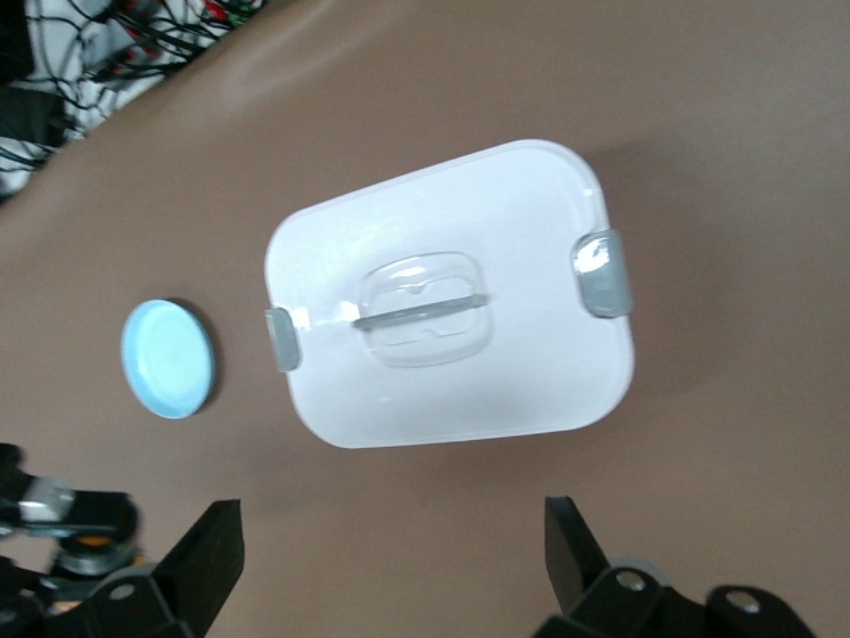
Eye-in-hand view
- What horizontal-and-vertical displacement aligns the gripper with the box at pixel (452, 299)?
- Right by 3.4 centimeters, up by 4.5 centimeters
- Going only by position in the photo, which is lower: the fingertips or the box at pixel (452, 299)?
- The fingertips
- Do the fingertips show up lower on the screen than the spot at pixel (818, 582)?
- No
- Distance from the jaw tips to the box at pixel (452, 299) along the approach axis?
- 28.7 centimeters
